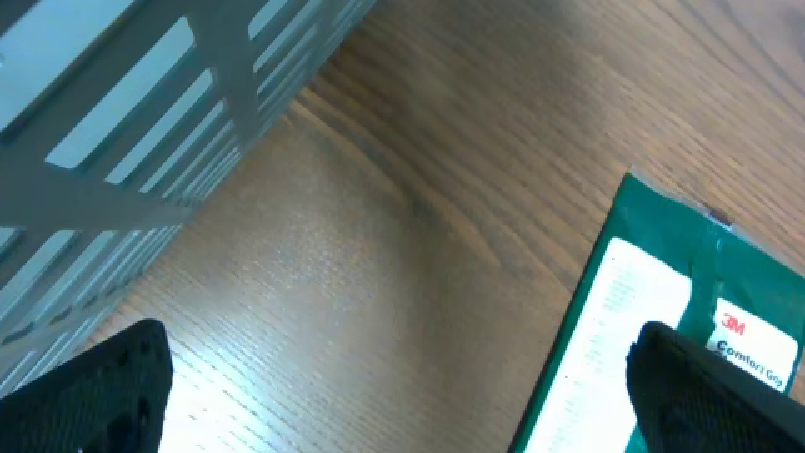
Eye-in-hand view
Taken left-right from the claw, the green pack at (679, 273) is located 161 millimeters to the right.
By my estimate, the green pack at (679, 273) is 303 millimeters from the camera.
